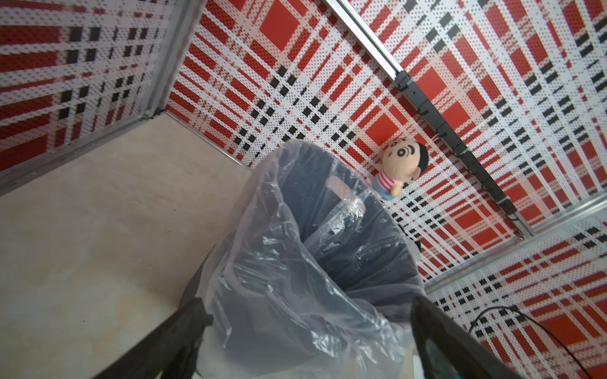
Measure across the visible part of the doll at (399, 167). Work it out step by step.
True span ≈ 9.9 cm
Edges: (384, 152), (411, 179)
Span in the image = √((411 - 384)² + (179 - 152)²) = 38 px
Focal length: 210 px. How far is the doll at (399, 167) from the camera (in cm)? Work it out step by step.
Depth = focal length · true span / span in the image = 210 · 9.9 / 38 = 54.7 cm
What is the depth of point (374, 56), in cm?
48.6
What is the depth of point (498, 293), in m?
0.777
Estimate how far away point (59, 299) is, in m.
0.255
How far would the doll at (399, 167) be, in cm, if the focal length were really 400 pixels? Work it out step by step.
Depth = focal length · true span / span in the image = 400 · 9.9 / 38 = 104.2 cm
